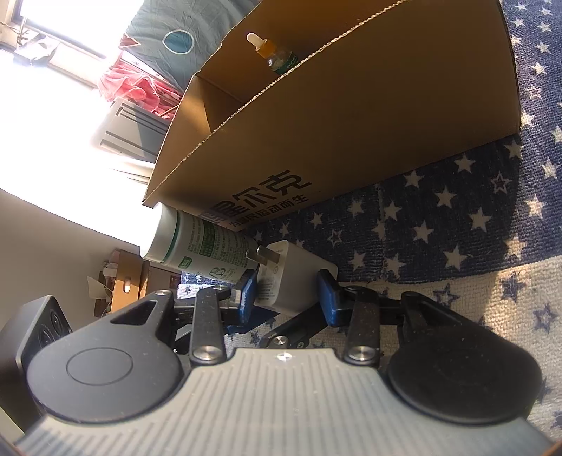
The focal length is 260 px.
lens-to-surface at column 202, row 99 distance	331 mm
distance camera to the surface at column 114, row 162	1094 mm
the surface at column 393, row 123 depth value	130 mm
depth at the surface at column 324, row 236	213 mm
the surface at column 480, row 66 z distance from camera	82 mm
